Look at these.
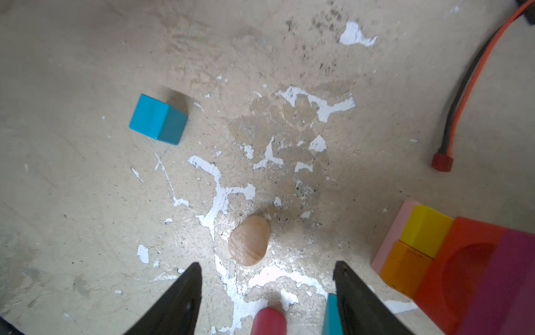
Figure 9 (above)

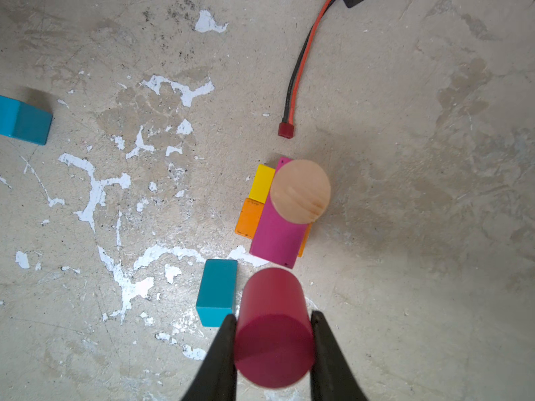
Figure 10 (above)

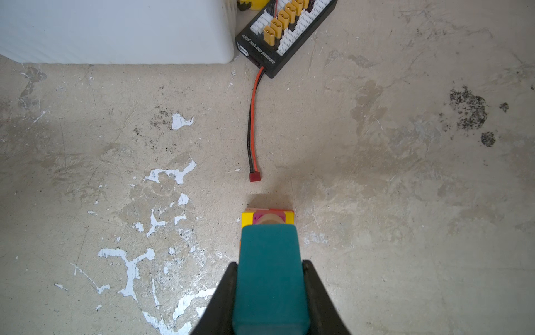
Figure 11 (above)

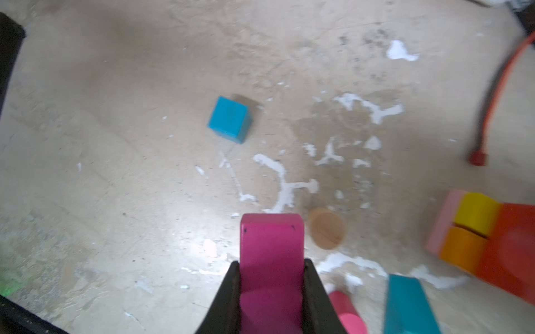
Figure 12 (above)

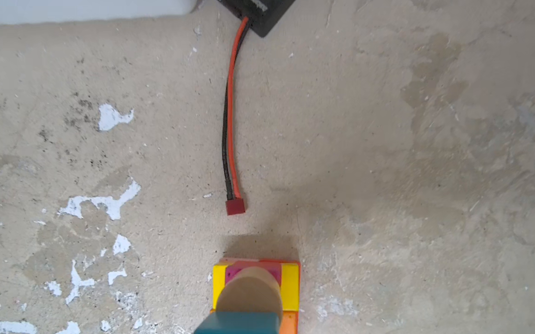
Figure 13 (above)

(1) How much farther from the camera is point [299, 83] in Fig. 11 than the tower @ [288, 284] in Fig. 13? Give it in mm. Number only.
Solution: 54
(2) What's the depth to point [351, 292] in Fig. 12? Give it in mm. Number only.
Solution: 180
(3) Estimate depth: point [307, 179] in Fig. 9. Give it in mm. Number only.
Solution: 167
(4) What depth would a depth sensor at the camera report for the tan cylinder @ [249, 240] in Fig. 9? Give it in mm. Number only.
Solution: 140
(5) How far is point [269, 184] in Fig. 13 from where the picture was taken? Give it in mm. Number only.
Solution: 245
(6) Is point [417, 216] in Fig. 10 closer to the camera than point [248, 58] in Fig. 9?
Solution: no
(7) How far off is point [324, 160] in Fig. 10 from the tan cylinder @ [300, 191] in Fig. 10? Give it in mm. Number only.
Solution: 116
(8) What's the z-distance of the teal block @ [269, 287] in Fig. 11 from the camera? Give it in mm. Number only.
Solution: 75
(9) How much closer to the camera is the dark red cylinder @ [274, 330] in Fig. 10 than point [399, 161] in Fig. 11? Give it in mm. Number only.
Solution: 170
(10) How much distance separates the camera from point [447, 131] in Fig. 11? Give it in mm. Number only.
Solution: 247
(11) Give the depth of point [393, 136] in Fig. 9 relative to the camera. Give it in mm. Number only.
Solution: 160
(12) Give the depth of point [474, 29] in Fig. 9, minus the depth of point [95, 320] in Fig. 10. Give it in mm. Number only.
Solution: -55
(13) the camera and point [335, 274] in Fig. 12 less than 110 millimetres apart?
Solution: no
